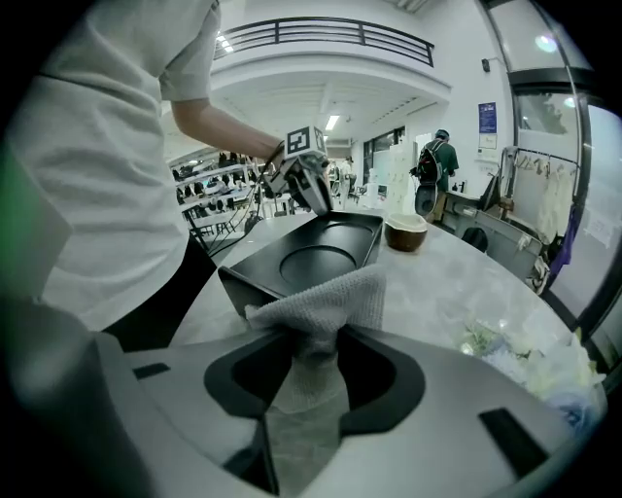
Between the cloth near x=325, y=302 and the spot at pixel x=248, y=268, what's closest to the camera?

The cloth near x=325, y=302

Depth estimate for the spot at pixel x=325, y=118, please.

293.6 cm

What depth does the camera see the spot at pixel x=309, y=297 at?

8.7 cm

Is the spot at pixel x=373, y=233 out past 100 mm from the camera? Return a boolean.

True

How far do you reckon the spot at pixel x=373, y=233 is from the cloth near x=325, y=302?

16.0 cm

